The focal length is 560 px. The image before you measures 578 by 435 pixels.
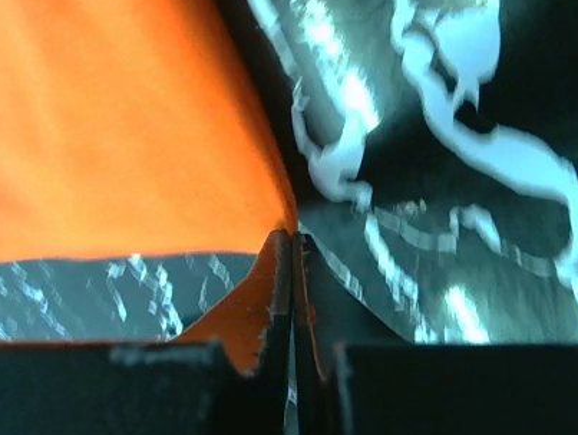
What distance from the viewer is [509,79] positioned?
10.5 cm

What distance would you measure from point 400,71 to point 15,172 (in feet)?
0.523

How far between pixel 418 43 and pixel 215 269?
0.414ft

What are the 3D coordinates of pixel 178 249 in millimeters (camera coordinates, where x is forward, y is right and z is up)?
(196, -38, -11)

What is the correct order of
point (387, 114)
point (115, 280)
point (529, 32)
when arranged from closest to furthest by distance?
point (529, 32) → point (387, 114) → point (115, 280)

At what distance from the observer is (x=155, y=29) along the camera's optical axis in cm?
13.8

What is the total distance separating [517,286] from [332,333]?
0.070 m

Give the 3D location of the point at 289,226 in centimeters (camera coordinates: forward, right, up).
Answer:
(16.0, 0.0, -0.2)

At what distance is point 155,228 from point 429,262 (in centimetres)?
9.5

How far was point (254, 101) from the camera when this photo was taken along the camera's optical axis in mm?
144

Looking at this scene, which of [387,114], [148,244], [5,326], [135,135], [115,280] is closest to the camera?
[387,114]

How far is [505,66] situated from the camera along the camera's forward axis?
0.341 feet

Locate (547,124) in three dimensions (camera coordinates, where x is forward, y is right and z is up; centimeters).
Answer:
(10.6, 5.0, 1.8)

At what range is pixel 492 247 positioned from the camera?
0.132m

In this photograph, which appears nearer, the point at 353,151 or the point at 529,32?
the point at 529,32

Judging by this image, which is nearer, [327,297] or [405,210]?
[327,297]

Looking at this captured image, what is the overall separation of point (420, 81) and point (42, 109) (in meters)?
0.126

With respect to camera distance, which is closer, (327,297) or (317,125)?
(327,297)

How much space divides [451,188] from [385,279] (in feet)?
0.135

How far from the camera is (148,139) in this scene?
0.165 m

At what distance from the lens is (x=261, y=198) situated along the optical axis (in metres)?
0.158

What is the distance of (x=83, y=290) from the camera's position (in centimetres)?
30.6

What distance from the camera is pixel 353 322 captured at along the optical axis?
0.293 ft
